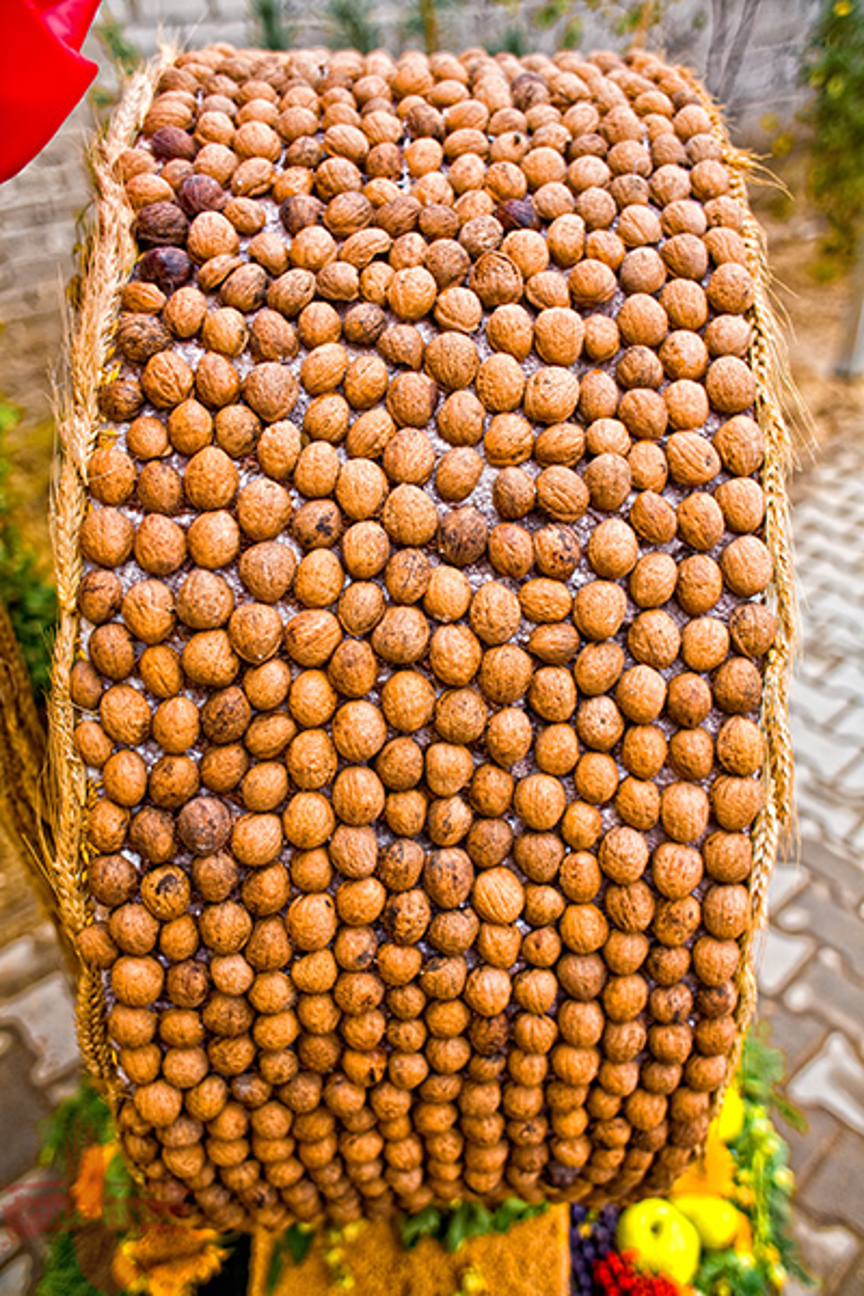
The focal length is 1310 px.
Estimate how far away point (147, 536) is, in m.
0.806
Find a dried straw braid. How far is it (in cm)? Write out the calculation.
Pixel: (65, 534)
Opposite edges: (91, 1070), (143, 68)
Span in the image = √((143 − 91)² + (1070 − 68)²) = 1003 px
True span ≈ 64.0 cm
Depth = focal length × true span / span in the image = 1310 × 64.0 / 1003 = 83.6 cm
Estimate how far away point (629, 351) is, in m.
0.843
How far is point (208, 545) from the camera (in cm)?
79.8
